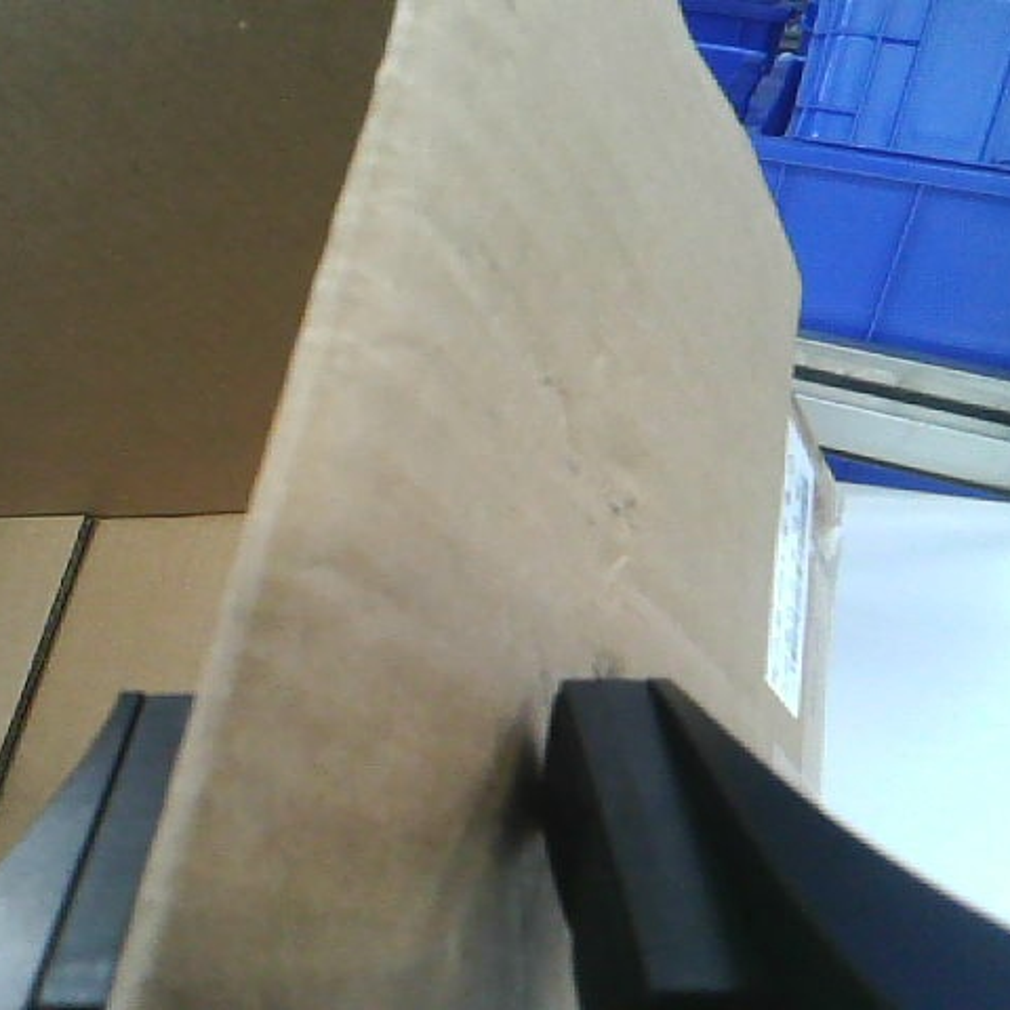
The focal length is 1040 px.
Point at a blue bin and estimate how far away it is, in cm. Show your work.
Location: (924, 257)
Edge pixels: (889, 347), (919, 158)
Apparent span = √((919 − 889)² + (347 − 158)²) = 191 px
True span ≈ 13.8 cm
Distance = focal length × true span / apparent span = 1040 × 13.8 / 191 = 75.1 cm
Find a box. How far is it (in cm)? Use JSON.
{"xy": [74, 274], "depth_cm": 27.2}
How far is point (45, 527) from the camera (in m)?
0.43
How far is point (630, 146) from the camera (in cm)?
13.9
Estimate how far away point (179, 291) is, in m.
0.28
